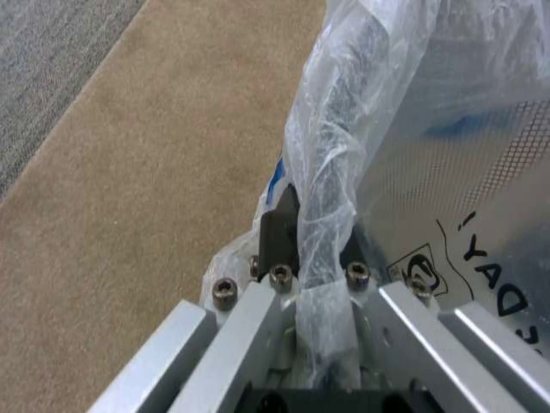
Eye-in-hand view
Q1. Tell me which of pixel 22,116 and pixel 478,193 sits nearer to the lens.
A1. Pixel 478,193

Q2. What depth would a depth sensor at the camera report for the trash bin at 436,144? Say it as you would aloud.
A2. Two hundred one millimetres

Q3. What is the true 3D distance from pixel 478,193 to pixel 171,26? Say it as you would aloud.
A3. Five hundred twenty-seven millimetres

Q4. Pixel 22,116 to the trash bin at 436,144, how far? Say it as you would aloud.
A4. Five hundred fifty-seven millimetres

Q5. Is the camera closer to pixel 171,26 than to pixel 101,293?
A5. Nope

